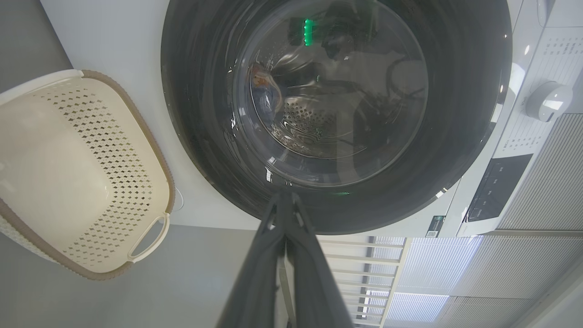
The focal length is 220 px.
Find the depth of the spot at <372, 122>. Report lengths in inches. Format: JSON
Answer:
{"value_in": 13.9}
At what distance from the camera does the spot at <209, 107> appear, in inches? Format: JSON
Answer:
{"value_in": 13.2}
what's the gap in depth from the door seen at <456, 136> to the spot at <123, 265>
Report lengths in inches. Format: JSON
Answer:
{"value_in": 2.0}
